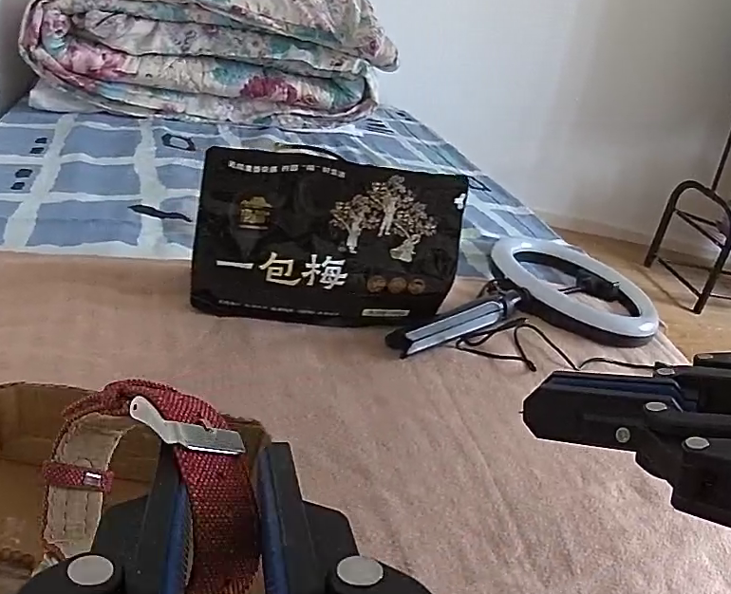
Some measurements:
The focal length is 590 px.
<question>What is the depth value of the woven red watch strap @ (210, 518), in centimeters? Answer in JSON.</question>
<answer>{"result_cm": 10.1}</answer>
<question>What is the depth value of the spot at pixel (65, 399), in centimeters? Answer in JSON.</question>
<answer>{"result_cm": 28.3}</answer>
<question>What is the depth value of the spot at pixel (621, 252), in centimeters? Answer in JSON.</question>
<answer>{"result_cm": 210.7}</answer>
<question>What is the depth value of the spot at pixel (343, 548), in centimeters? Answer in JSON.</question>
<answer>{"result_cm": 8.4}</answer>
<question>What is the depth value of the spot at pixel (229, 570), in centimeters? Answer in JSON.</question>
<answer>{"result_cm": 10.4}</answer>
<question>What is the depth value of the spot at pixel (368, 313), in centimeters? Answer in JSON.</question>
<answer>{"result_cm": 53.7}</answer>
